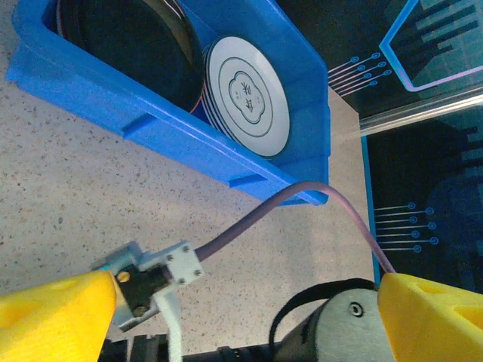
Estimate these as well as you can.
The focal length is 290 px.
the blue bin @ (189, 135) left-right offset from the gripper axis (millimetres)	left: 52
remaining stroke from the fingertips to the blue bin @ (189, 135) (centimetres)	18
